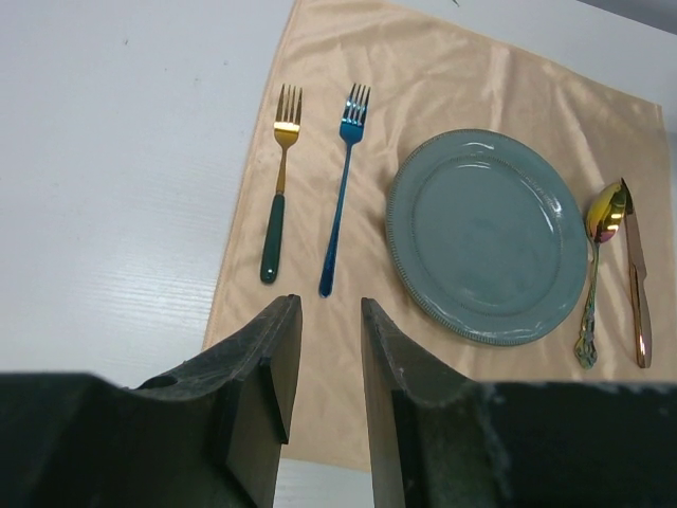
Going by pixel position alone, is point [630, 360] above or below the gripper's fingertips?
Below
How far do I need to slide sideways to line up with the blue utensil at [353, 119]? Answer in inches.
right by 0.4
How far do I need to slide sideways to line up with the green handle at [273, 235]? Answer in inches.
left by 2.3
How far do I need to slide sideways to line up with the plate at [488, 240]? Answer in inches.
right by 5.8
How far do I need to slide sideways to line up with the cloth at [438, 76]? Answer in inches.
right by 4.2
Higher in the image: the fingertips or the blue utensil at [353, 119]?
The blue utensil at [353, 119]
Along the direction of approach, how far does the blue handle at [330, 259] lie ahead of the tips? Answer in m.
0.151
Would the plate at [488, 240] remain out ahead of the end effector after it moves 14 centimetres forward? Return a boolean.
True
